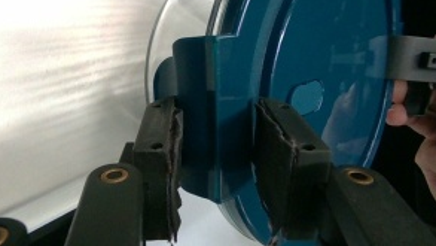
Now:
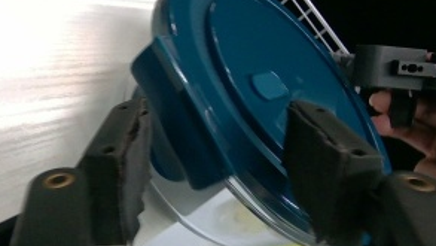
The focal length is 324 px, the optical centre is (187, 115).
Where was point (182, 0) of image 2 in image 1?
moved
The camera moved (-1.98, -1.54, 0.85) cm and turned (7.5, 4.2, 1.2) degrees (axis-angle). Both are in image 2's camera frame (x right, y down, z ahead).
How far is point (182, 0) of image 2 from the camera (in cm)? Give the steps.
Match in image 1: it moved, so can't triangulate
Depth by eye ≈ 12.1 cm
